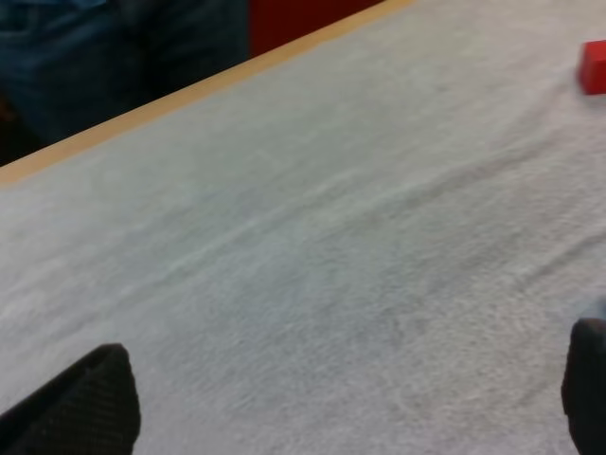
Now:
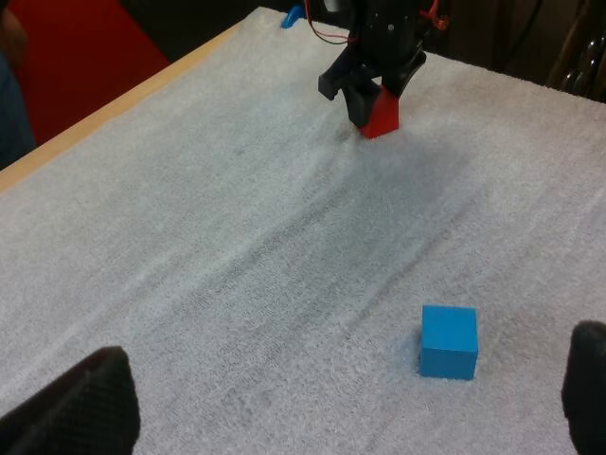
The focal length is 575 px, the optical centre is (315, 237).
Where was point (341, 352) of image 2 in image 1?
[510, 302]
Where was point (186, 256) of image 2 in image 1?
[367, 178]
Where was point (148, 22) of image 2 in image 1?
out of view
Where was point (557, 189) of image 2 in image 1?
out of view
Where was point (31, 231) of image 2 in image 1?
[233, 131]
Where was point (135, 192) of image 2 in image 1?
[331, 112]
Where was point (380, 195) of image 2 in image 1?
[591, 154]
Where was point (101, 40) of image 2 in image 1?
out of view
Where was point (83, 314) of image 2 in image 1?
[264, 210]
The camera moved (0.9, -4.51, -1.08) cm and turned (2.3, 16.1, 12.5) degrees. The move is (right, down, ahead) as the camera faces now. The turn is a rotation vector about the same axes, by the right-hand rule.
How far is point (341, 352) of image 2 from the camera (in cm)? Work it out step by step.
Match in image 1: (510, 302)
Lens distortion: small
With the camera's turn undone = (510, 302) rotated by (-2.3, -16.1, -12.5) degrees = (354, 297)
Shift in y = 297 - 352 = -55 px
Pixels from centre = 297 - 237 = 60 px
Depth = (focal length * move down - pixels from centre * move ahead) / shift = (575 * (-4.51) - 60 * (-1.08)) / (-55) = (-2593.25 - (-64.8)) / (-55) = -2528.45 / (-55) = 46.0 cm
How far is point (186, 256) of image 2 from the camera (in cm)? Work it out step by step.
Match in image 1: (367, 178)
Lens distortion: small
With the camera's turn undone = (367, 178) rotated by (-2.3, -16.1, -12.5) degrees = (194, 208)
Shift in y = 208 - 256 = -48 px
Pixels from centre = 208 - 237 = -29 px
Depth = (focal length * move down - pixels from centre * move ahead) / shift = (575 * (-4.51) - (-29) * (-1.08)) / (-48) = (-2593.25 - 31.32) / (-48) = -2624.57 / (-48) = 54.7 cm
